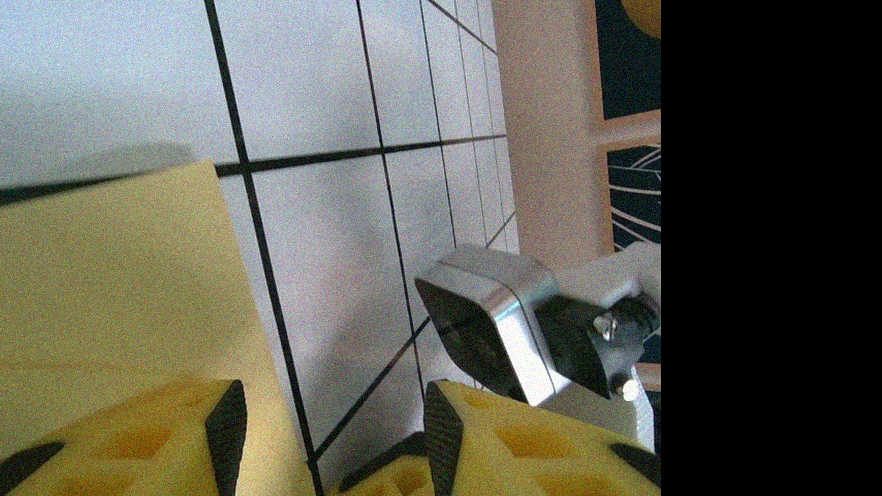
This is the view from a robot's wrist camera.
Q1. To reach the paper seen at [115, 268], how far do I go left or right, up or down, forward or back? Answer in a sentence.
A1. Expressed in the hand's own frame, the displacement to the paper seen at [115, 268] is 0.046 meters to the left, 0.032 meters up and 0.005 meters forward.

